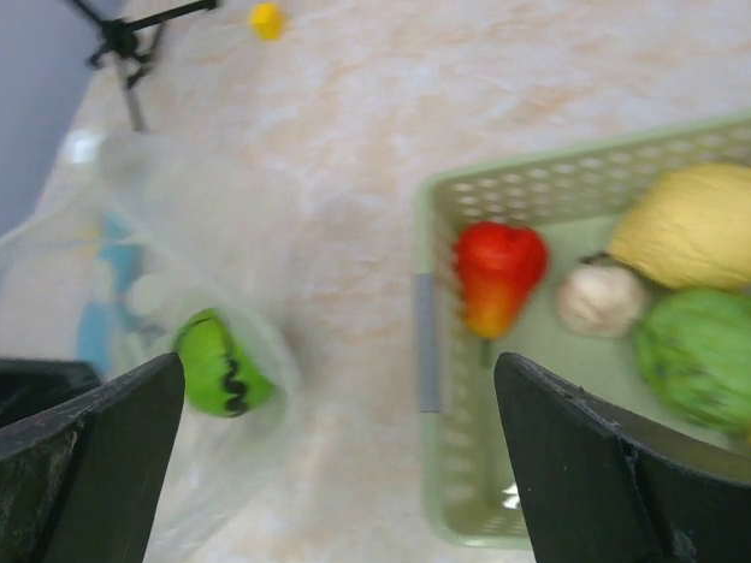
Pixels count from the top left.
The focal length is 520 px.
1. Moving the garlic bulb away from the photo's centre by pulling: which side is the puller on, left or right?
right
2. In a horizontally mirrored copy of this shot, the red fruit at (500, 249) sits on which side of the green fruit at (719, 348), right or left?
right
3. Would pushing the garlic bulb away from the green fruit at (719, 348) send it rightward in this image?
no
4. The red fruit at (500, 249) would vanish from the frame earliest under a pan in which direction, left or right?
left
